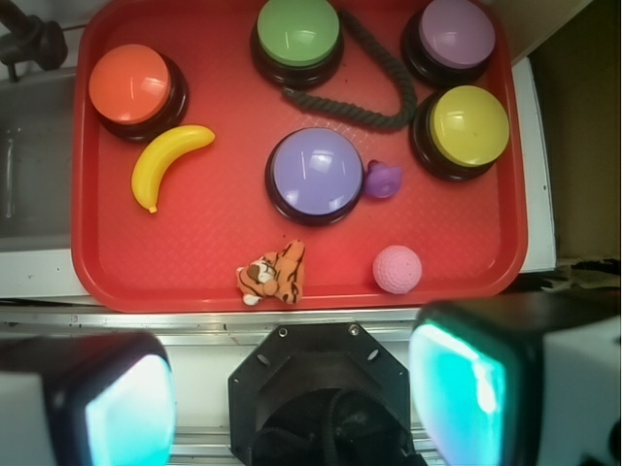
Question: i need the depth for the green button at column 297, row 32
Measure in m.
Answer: 0.274m

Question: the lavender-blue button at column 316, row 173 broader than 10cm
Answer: No

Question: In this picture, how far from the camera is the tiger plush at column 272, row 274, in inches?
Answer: 10.8in

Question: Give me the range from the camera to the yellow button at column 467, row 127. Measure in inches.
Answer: 10.4in

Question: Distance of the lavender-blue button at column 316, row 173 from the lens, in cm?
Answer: 26.7cm

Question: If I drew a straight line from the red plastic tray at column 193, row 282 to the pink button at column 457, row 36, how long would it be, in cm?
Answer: 32.6cm

